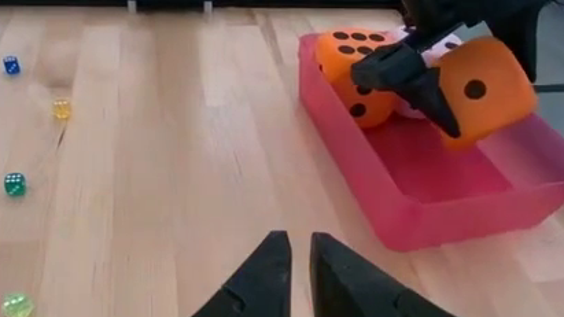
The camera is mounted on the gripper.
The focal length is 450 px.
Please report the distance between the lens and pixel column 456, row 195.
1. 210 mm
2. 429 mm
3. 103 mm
2.
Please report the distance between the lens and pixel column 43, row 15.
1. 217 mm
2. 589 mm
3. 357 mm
2.
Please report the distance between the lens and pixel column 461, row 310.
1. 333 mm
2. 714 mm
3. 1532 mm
1.
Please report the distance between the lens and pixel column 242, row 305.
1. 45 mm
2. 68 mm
2.
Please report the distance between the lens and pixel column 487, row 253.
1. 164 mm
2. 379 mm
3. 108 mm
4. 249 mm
2.
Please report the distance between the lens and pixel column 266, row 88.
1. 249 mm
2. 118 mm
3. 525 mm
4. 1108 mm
3.
